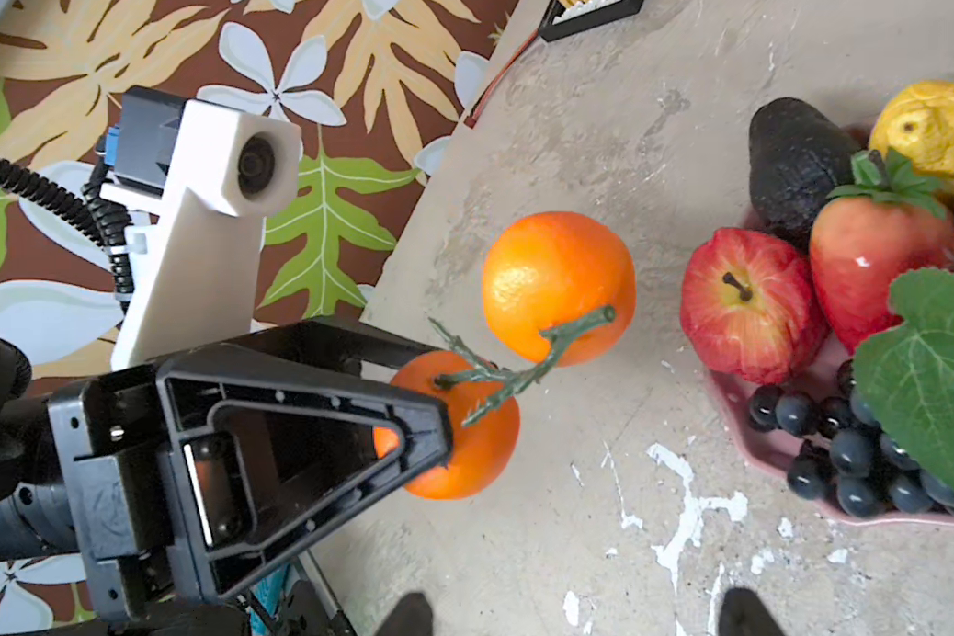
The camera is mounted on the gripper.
If you swept your gaze across the photo from one side edge to the other, which edge, left or right, should you start from to reach the bumpy black avocado as early as possible? Right.
Judged from the camera's view, is the sentence 'the bumpy black avocado is not on the gripper's right' true or false? False.
